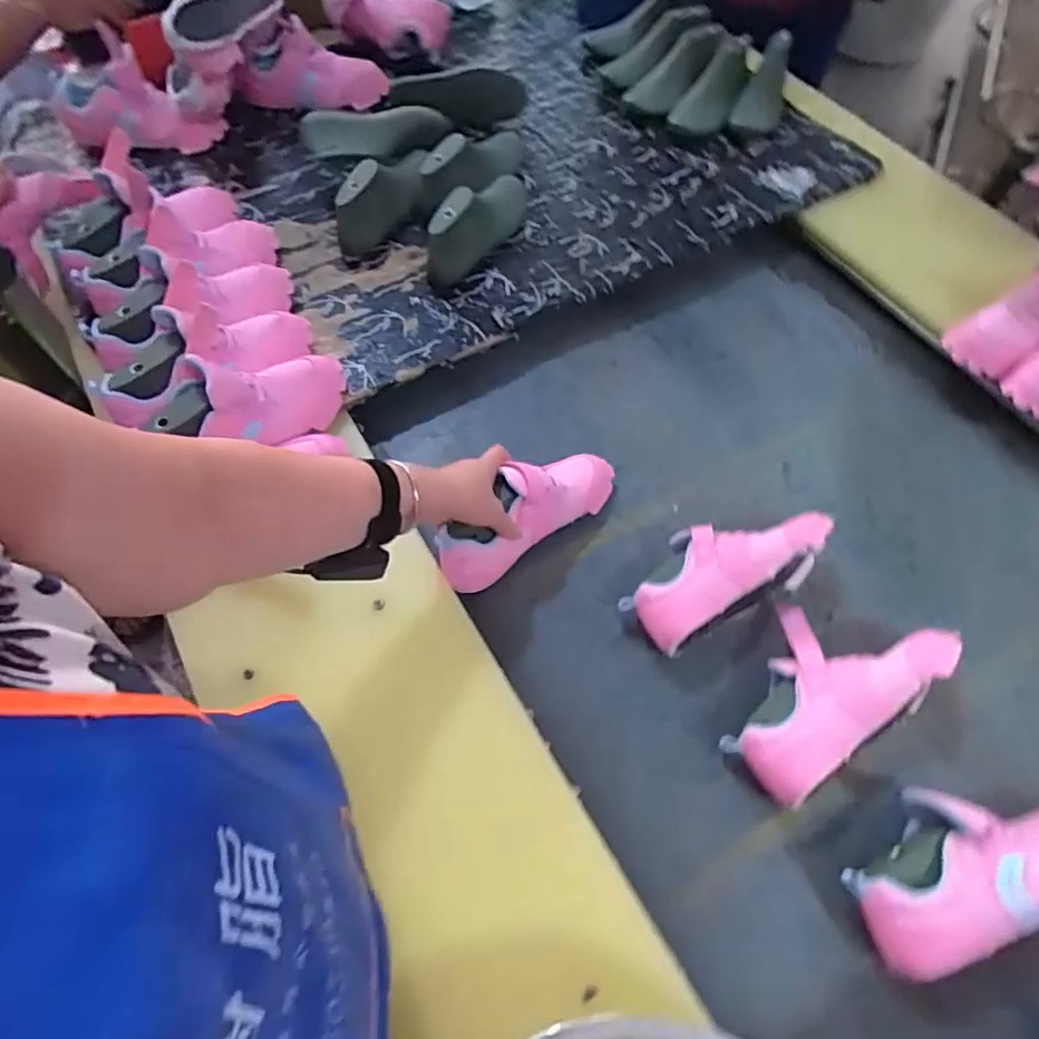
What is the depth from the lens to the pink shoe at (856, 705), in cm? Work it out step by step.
Edges: (768, 795), (955, 631)
True size parallel to the image plane ≈ 25.3 cm
Size in pixels = √((955 − 768)² + (795 − 631)²) = 249 px
Focal length ≈ 640 px
Distance = focal length × true size / size in pixels = 640 × 25.3 / 249 = 65.0 cm
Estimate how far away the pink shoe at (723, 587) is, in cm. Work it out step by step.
Edges: (638, 623), (831, 518)
True size parallel to the image plane ≈ 24.6 cm
Size in pixels = √((831 − 638)² + (623 − 518)²) = 220 px
Distance = focal length × true size / size in pixels = 640 × 24.6 / 220 = 71.6 cm
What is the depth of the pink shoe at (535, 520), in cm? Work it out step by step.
Edges: (441, 572), (606, 460)
True size parallel to the image plane ≈ 22.6 cm
Size in pixels = √((606 − 441)² + (572 − 460)²) = 199 px
Distance = focal length × true size / size in pixels = 640 × 22.6 / 199 = 72.7 cm
